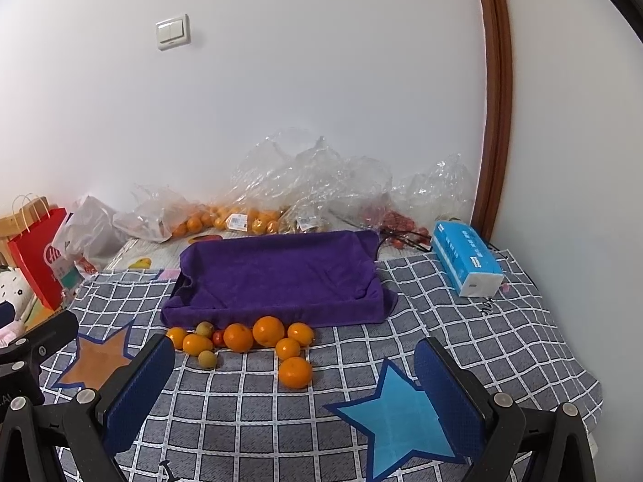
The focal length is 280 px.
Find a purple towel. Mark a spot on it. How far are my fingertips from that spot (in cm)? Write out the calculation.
Where the fingertips would meet: pixel (297, 334), depth ≈ 12.9 cm
Purple towel: pixel (318, 280), depth ≈ 48.5 cm
Ahead = object depth − fingertip depth = 48.5 − 12.9 = 35.6 cm
Right of the fingertips ≈ 3.9 cm
Down from the fingertips ≈ 0.4 cm
Straight-line distance = √(ahead² + right² + down²) = √(35.6² + 3.9² + 0.4²) = 35.8 cm
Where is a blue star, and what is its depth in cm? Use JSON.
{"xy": [399, 421], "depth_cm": 26.5}
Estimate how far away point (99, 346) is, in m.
0.36
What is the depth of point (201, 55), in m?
0.52
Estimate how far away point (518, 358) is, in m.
0.29
